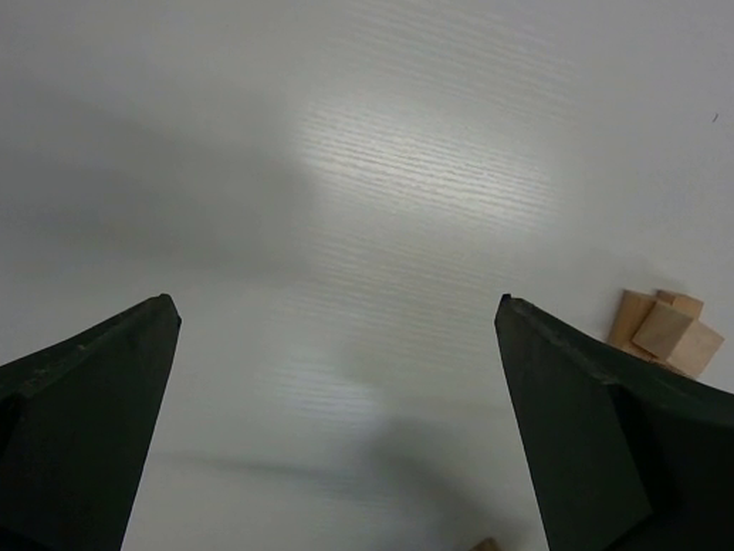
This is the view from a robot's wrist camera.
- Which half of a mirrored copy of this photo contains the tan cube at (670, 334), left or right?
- Left.
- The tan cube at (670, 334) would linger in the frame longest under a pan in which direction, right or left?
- Right.
